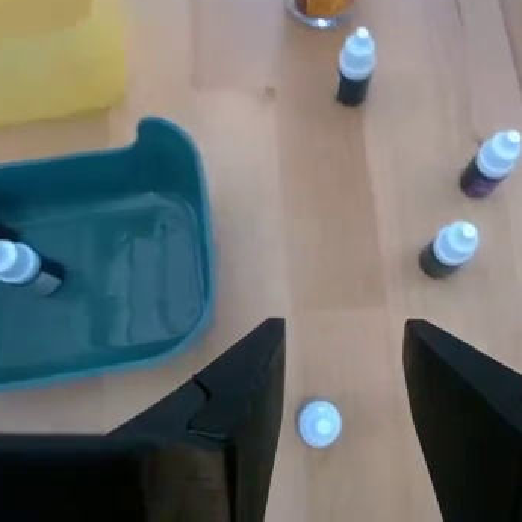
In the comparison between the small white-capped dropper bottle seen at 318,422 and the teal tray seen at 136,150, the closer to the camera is the small white-capped dropper bottle.
